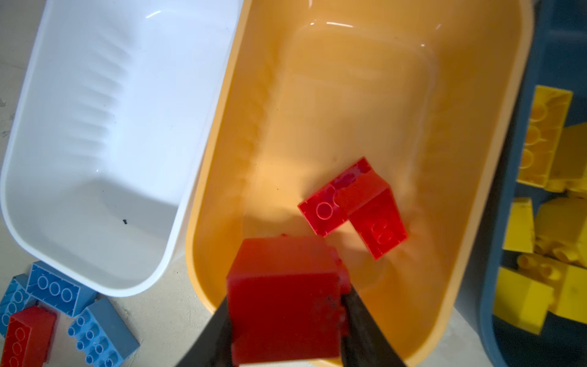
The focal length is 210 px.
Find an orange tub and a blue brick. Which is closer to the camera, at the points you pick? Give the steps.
Orange tub: pixel (388, 80), depth ≈ 17.7 cm
Blue brick: pixel (107, 342), depth ≈ 20.5 cm
Depths: 17.7 < 20.5
Closer: orange tub
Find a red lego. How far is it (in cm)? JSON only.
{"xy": [288, 280], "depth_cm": 7.1}
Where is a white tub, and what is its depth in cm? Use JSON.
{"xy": [125, 73], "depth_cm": 21.7}
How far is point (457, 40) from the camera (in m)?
0.146
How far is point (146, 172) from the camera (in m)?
0.217
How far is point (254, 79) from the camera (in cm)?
15.8
